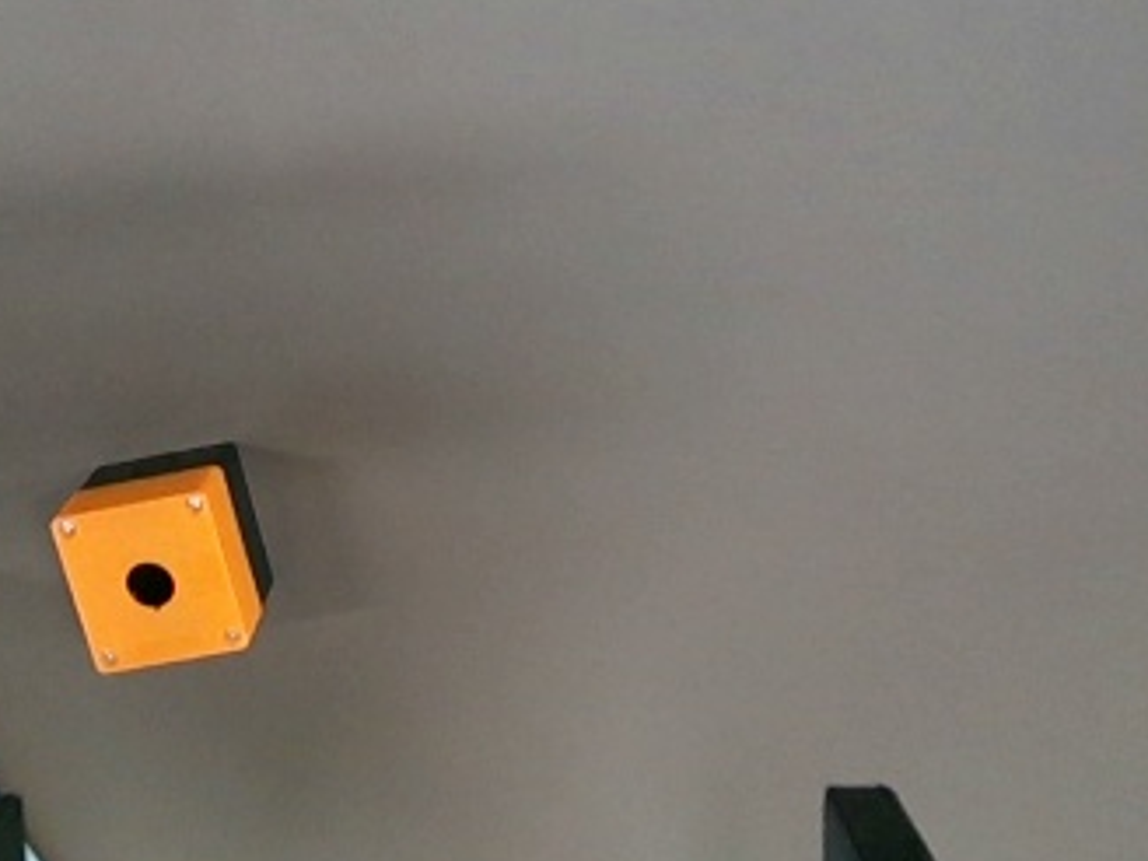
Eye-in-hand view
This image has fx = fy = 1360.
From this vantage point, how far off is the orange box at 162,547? 59.2 cm
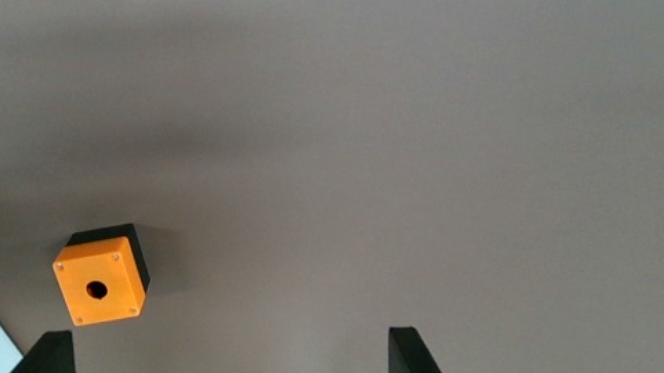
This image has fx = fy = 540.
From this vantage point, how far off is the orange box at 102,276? 53.8 cm
